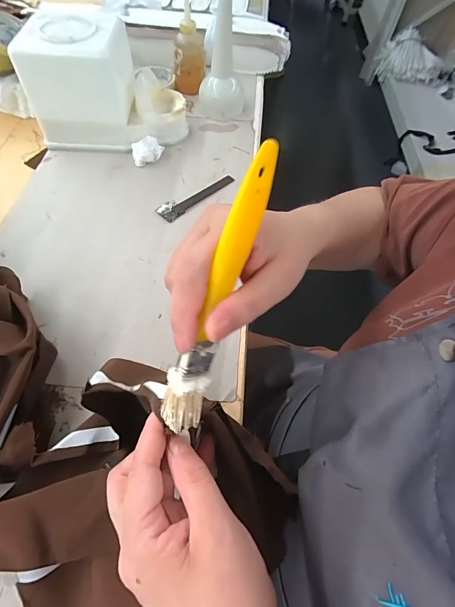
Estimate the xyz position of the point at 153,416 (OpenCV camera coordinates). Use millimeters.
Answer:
(-47, 71, 214)

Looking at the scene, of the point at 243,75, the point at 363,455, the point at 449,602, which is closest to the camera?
the point at 449,602

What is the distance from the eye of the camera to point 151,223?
509 millimetres

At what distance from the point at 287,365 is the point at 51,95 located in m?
0.554

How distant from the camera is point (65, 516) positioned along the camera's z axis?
0.844ft

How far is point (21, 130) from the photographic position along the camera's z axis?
1.969 ft

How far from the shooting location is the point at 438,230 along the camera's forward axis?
11.14 inches

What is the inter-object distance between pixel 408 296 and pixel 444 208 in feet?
0.266

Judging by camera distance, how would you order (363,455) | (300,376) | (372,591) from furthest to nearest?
(300,376)
(363,455)
(372,591)

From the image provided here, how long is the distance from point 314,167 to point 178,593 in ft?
6.331

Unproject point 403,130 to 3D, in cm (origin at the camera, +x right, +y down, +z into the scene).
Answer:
(90.3, -89.1, 170.5)

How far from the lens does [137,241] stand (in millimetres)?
490

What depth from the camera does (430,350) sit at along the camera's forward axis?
241mm

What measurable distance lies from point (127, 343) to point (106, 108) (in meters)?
0.385

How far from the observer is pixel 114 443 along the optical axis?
33.5 cm

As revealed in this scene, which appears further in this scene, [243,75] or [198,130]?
[243,75]

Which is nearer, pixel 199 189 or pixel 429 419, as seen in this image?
pixel 429 419

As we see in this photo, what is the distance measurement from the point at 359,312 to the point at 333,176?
1.560 meters

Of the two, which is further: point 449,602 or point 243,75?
point 243,75

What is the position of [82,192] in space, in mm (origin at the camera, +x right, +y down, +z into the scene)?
(-239, -183, 537)

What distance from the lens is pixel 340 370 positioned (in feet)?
0.977

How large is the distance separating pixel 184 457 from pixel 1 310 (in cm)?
27.1

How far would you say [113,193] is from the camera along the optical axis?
1.747 feet
